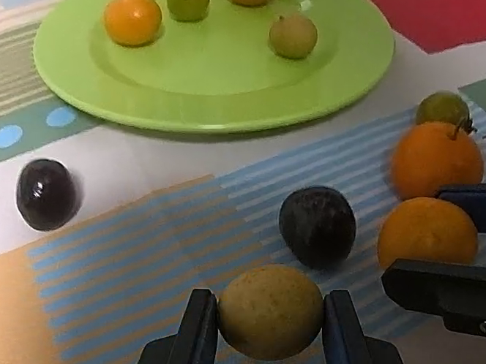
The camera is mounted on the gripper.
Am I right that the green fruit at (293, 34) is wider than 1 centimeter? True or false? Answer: true
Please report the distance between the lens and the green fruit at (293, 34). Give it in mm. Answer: From where the picture was taken, the green fruit at (293, 34) is about 239 millimeters away.
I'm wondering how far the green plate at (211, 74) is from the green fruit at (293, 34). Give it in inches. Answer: The distance from the green fruit at (293, 34) to the green plate at (211, 74) is 2.0 inches.
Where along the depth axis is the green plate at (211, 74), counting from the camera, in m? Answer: From the lens, the green plate at (211, 74) is about 0.238 meters away.
